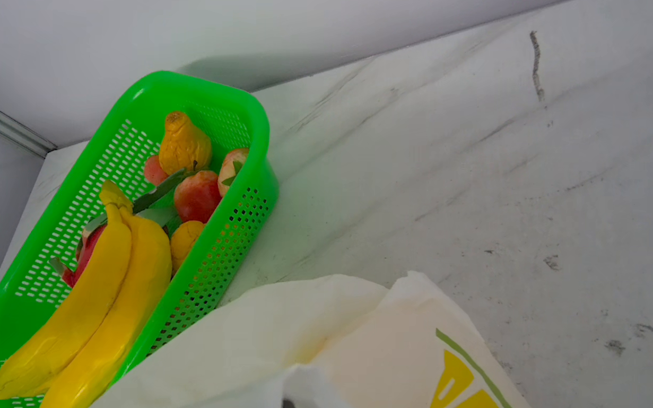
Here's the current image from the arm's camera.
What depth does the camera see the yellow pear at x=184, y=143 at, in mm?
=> Approx. 390 millimeters.
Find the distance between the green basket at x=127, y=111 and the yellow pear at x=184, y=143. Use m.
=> Approx. 0.100 meters.
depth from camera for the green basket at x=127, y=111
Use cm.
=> Approx. 41.6 centimeters.
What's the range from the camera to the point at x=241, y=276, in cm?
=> Approx. 36.1 centimeters.
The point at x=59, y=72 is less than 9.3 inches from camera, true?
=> No.
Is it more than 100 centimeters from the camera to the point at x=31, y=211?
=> No.
